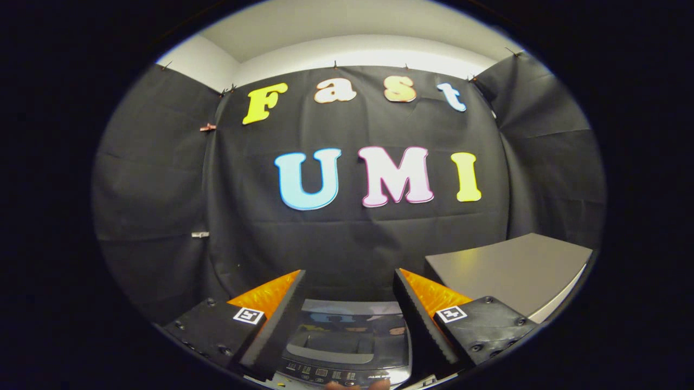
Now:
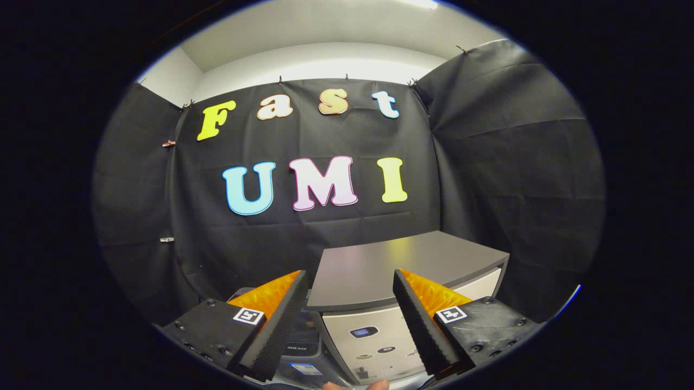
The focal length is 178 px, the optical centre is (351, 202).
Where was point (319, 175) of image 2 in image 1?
[393, 167]
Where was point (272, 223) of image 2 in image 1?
[334, 220]
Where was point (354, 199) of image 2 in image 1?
[430, 196]
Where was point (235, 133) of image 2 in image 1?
[289, 116]
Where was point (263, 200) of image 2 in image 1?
[325, 192]
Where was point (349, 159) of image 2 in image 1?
[424, 151]
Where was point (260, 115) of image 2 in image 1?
[318, 98]
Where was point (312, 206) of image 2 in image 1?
[385, 202]
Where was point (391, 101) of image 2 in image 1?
[456, 93]
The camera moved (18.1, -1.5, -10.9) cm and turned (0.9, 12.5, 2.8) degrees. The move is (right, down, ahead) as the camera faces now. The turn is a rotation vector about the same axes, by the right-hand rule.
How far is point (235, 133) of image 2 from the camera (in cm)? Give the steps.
In image 1: (289, 116)
Lens distortion: too large to triangulate
Depth ≈ 85.0 cm
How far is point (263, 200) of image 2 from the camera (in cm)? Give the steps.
In image 1: (325, 192)
Lens distortion: too large to triangulate
Depth ≈ 86.9 cm
